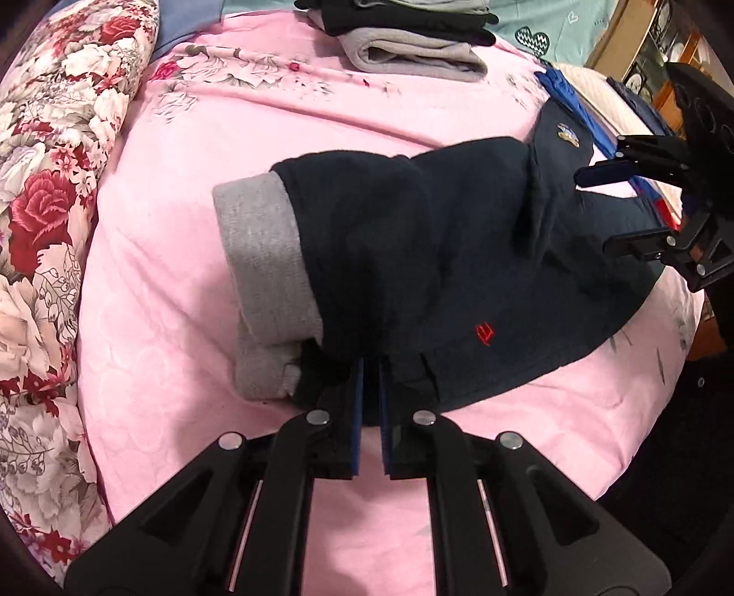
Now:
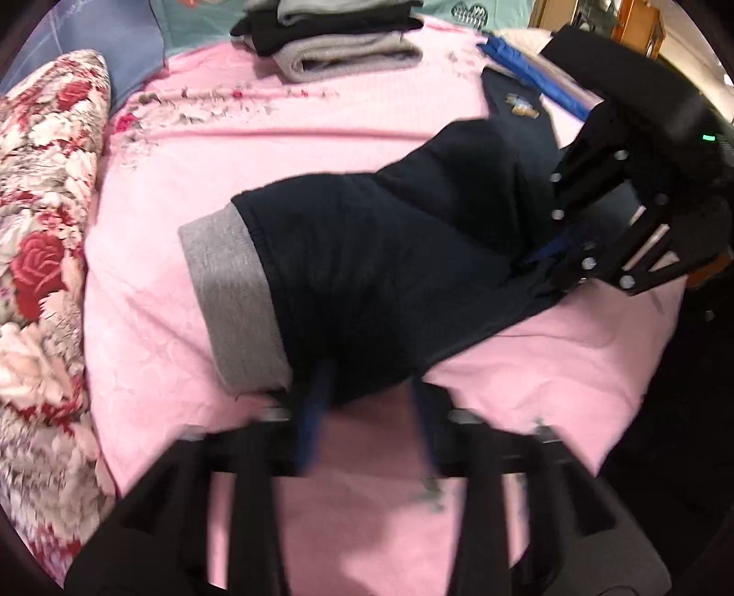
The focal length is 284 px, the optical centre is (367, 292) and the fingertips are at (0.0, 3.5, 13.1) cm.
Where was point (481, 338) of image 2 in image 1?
[510, 385]
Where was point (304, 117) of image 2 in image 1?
[361, 108]
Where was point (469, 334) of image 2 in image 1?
[497, 372]
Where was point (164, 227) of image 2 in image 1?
[190, 189]
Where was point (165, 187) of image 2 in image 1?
[199, 146]
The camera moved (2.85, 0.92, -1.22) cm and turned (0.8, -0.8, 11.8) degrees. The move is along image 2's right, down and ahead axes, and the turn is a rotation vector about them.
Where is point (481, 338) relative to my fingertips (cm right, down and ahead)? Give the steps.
In image 1: (510, 385)
Lens distortion: too large to triangulate
Depth ≈ 14.5 cm
Right of the camera ≈ 6.3 cm
Down from the camera ≈ 2.5 cm
Offset = (right, down, depth) - fingertips = (6.3, 2.5, 14.5) - (0.0, 3.5, 13.1) = (6.3, -1.0, 1.4) cm
Would the fingertips close on that exact spot? no
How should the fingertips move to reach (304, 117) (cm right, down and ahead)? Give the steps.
In image 1: (361, 108)
Lens distortion: too large to triangulate
Depth ≈ 26.0 cm
Right of the camera ≈ -6.8 cm
Down from the camera ≈ -19.0 cm
Offset = (right, down, depth) - fingertips = (-6.8, -19.0, 26.0) - (0.0, 3.5, 13.1) = (-6.8, -22.5, 12.9) cm
Would the fingertips close on that exact spot? no
